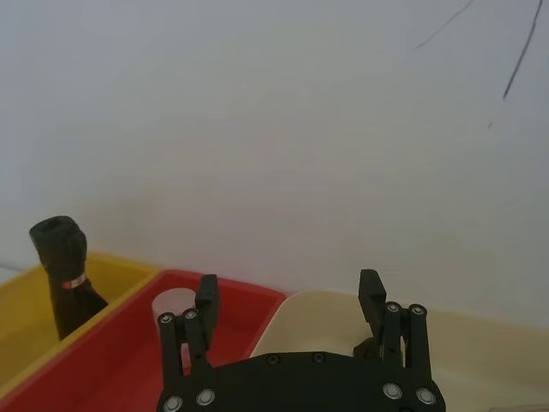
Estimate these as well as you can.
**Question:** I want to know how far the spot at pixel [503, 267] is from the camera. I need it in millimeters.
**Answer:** 334 mm

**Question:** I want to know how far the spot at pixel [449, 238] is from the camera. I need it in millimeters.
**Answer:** 344 mm

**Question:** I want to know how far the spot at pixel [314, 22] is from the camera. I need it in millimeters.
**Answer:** 311 mm

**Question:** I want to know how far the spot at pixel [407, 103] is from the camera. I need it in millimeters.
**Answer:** 309 mm

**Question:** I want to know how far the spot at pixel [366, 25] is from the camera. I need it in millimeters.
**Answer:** 294 mm

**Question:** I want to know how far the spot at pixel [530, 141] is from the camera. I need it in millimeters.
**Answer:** 290 mm

